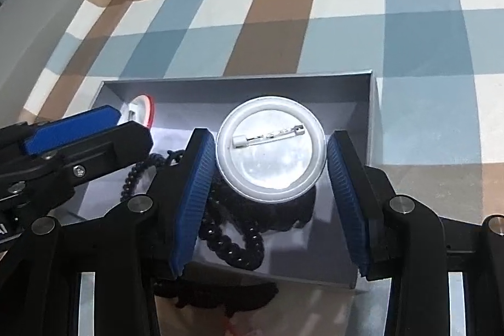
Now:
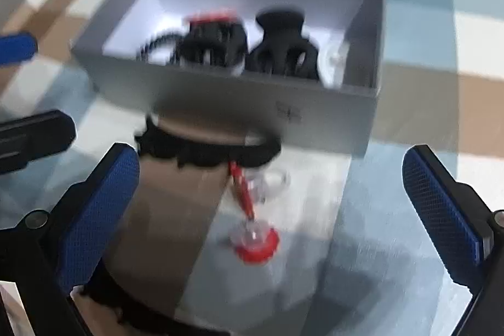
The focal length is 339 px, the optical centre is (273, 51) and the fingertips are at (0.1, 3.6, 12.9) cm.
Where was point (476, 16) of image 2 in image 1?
[501, 72]
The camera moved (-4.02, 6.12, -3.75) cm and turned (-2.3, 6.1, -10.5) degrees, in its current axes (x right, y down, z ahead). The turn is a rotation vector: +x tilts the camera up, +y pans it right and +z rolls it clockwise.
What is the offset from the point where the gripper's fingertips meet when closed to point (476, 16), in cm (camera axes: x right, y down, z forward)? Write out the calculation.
In image 1: (501, 72)
Lens distortion: too large to triangulate
Depth by eye ≈ 24.1 cm
Right of the camera ≈ 16.7 cm
Down from the camera ≈ -2.9 cm
From the fingertips = (right, down, depth) − fingertips = (16.7, -2.9, 24.1) − (0.1, 3.6, 12.9) = (16.6, -6.5, 11.2) cm
Between the fingers? no
